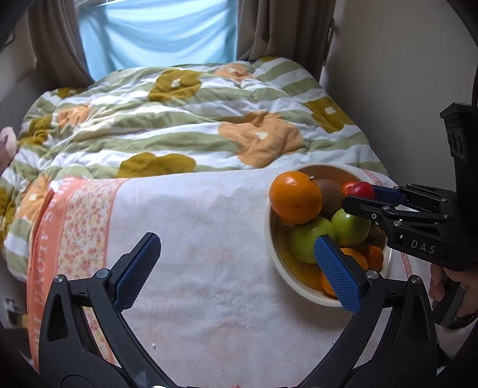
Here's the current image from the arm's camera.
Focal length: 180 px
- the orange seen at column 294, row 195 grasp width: 5.0 centimeters
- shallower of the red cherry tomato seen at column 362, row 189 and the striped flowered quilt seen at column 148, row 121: the red cherry tomato
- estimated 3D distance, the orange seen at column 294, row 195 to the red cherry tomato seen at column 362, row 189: 7.4 centimeters
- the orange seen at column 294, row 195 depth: 17.2 centimeters
